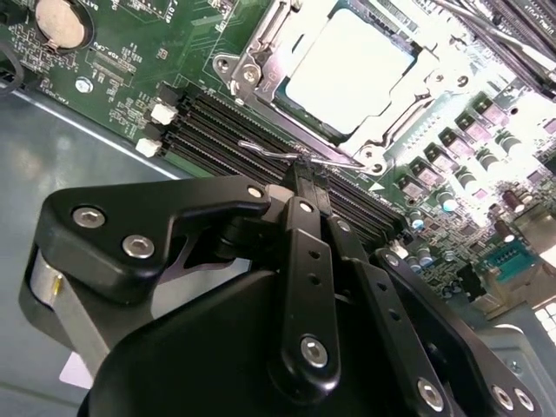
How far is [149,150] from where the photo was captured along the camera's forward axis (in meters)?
0.166

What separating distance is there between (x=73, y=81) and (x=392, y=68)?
149mm

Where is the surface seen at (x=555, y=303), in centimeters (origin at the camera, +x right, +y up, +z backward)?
(15.2, -5.3, -18.6)

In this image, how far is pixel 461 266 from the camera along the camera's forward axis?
0.741ft

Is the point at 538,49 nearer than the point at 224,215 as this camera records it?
No

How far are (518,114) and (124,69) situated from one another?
188mm

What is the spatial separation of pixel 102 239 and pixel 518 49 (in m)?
0.173

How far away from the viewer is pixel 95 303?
6.8 centimetres

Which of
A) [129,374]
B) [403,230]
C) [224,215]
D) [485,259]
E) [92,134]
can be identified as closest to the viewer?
[129,374]

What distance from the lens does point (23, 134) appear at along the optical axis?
17.3cm

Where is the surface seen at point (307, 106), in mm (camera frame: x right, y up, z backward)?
(14, 46, -158)

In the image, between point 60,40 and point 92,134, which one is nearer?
point 60,40

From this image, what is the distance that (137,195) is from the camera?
0.086m

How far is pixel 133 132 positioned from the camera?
18.0cm

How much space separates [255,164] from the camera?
0.611 feet

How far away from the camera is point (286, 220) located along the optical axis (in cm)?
10.8

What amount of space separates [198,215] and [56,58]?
0.128 metres

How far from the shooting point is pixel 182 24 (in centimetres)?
14.8

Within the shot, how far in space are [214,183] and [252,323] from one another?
0.049 m

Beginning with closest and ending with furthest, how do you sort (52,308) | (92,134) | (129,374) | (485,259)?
(129,374) < (52,308) < (92,134) < (485,259)

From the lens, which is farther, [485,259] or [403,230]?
[485,259]

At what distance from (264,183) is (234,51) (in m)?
0.070

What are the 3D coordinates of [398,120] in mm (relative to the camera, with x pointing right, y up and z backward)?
(58, 41, -163)
